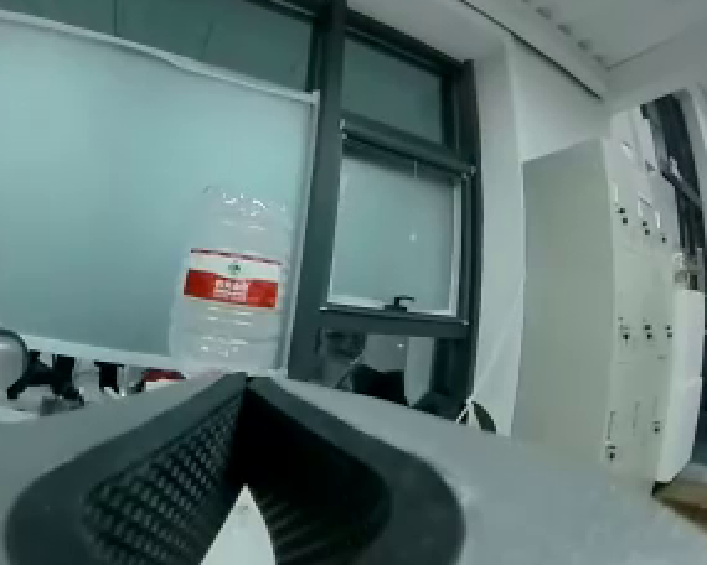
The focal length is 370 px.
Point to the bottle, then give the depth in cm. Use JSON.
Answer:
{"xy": [234, 281], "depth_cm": 70.1}

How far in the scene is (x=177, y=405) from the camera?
0.08 m

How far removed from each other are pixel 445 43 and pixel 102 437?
2303 mm

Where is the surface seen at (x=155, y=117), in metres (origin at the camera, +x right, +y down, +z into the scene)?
(-0.717, -0.598, 1.156)

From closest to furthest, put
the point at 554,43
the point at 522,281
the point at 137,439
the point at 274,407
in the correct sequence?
the point at 137,439 → the point at 274,407 → the point at 522,281 → the point at 554,43

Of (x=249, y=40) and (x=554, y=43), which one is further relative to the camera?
(x=554, y=43)

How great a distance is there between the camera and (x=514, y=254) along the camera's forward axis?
1.76 meters

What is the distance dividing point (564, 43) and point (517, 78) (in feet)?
2.20

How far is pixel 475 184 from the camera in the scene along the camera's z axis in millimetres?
1931

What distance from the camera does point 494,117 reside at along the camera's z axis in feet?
6.14

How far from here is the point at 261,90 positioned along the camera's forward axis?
54.58 inches

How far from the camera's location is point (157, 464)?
0.07 meters

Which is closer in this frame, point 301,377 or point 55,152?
point 55,152

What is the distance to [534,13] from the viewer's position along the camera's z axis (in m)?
1.86

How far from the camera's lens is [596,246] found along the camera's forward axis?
1.45 meters

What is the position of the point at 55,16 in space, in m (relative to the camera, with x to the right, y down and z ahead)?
(-1.159, -1.050, 0.942)

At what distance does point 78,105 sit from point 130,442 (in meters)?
1.46

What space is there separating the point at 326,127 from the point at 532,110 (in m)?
1.18
